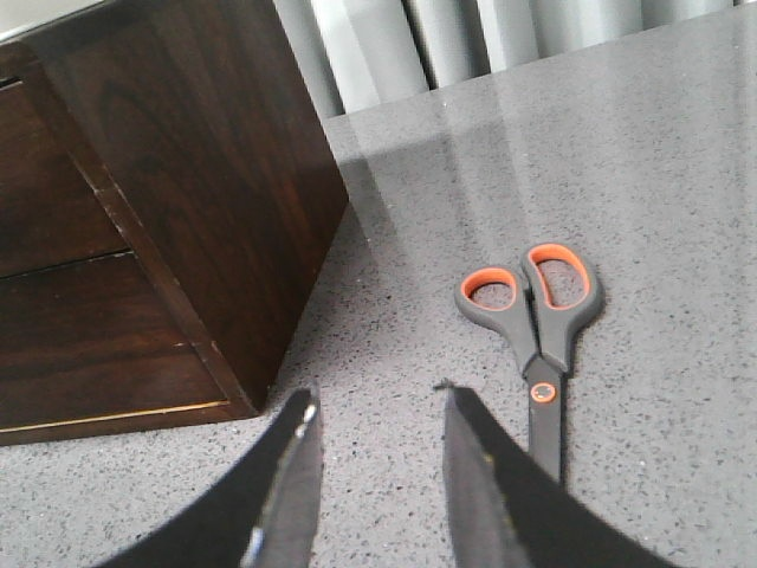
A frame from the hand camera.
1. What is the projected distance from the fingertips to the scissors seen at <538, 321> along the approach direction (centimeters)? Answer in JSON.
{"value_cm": 17}
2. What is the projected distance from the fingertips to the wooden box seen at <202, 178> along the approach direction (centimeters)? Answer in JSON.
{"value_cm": 20}
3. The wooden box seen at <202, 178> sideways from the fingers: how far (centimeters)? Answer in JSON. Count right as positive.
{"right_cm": -9}
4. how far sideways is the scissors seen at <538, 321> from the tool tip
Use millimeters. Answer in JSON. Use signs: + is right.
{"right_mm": 82}
